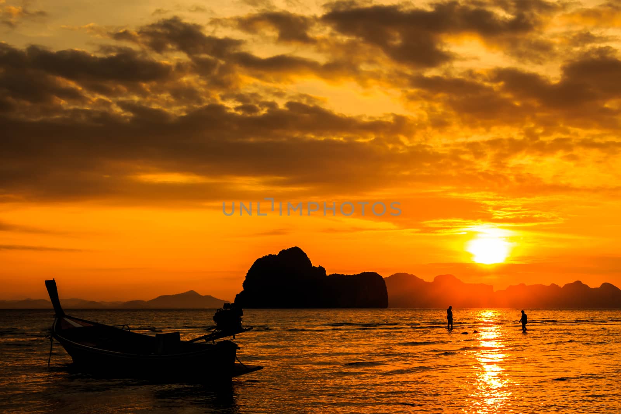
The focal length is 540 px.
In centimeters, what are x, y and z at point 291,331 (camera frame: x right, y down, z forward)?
(-262, 1730, 7506)

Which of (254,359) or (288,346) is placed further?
(288,346)

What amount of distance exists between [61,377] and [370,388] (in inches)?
750

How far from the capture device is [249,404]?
2317 centimetres

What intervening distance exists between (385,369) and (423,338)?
27.9 metres

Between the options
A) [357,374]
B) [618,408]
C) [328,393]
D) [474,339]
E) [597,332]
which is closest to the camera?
[618,408]

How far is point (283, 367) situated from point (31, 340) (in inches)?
1635

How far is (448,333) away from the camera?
6981cm

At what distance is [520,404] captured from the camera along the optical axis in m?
21.6

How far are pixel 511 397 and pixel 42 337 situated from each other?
62679mm

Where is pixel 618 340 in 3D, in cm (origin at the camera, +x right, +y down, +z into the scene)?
(3081, 1340, 5391)

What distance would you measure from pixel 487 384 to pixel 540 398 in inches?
161

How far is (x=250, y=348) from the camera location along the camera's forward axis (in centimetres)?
4900

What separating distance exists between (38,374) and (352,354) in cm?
2231

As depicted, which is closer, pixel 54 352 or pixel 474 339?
pixel 54 352

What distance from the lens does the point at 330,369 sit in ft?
111

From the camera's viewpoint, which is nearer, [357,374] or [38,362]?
[357,374]

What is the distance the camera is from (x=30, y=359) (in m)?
42.7

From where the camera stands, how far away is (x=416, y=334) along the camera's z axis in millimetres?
68375

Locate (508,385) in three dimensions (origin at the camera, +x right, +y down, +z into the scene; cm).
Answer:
(961, 868, 2619)

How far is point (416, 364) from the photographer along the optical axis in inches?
1396

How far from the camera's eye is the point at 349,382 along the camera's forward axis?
93.4ft

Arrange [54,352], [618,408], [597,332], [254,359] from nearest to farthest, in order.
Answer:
1. [618,408]
2. [254,359]
3. [54,352]
4. [597,332]
